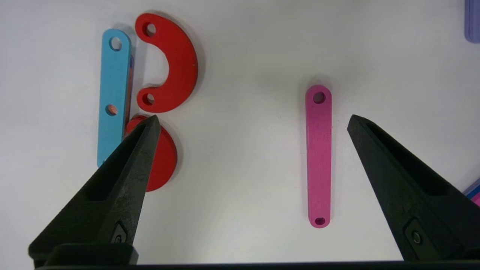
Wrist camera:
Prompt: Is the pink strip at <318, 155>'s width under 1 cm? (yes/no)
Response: no

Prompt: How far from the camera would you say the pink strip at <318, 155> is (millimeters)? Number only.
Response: 192

